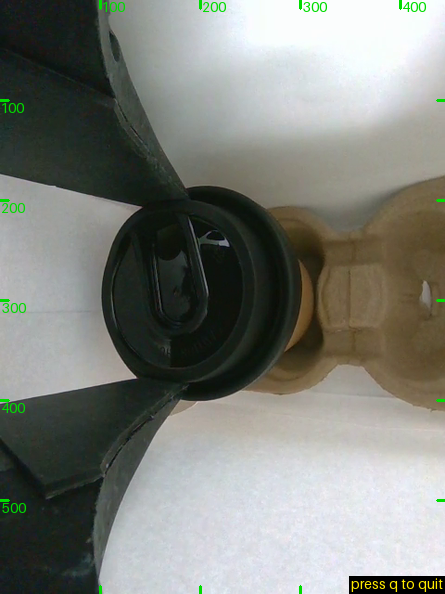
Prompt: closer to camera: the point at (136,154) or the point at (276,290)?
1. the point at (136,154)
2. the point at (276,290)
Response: 1

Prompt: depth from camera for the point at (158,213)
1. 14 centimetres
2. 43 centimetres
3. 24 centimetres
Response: 1

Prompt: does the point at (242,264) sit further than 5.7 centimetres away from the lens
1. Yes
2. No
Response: 1

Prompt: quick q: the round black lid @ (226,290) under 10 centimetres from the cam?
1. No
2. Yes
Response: 1

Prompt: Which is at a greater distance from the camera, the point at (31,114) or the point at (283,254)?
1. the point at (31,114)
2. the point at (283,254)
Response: 2

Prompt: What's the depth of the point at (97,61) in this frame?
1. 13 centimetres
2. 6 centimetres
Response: 2

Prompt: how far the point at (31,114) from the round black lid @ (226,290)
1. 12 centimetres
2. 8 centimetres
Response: 2

